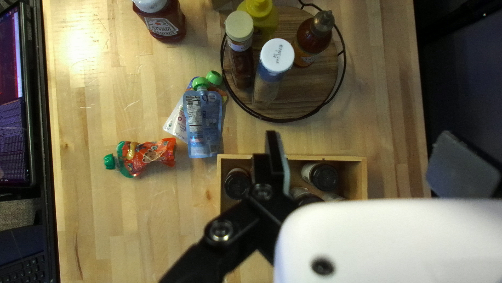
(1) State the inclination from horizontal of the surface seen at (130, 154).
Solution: 17°
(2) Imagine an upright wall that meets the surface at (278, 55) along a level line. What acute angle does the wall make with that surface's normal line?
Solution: 4°
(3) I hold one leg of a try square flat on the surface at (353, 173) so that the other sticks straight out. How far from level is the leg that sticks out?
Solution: 5°
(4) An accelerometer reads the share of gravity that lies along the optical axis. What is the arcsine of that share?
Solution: 87°
